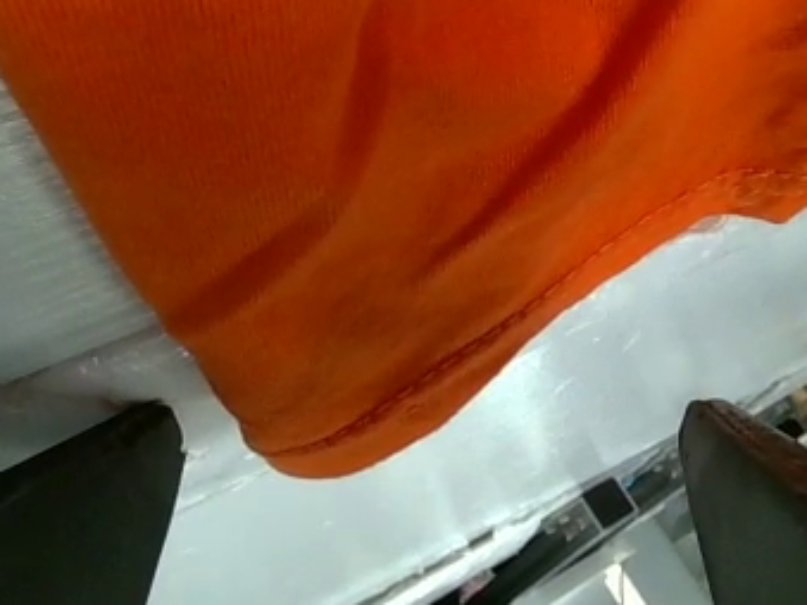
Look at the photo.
The gap from the gripper tips to the orange t-shirt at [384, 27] is around 8.0 cm.
